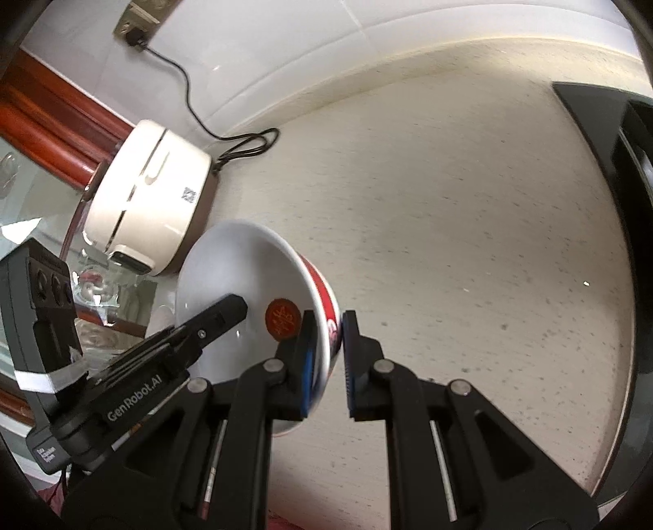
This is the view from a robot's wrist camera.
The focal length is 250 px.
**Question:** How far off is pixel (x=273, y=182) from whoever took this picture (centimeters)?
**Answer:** The depth is 35.9 centimeters.

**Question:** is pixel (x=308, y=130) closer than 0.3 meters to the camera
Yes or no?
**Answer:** No

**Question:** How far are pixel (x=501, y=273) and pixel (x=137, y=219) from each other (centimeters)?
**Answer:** It comes to 46.1 centimeters.

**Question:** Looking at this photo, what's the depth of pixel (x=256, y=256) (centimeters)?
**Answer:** About 14.1 centimeters from the camera.

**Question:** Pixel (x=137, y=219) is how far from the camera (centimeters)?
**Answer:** Pixel (x=137, y=219) sits about 30.6 centimeters away.

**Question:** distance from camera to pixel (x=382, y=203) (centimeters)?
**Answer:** That's 24.7 centimeters.

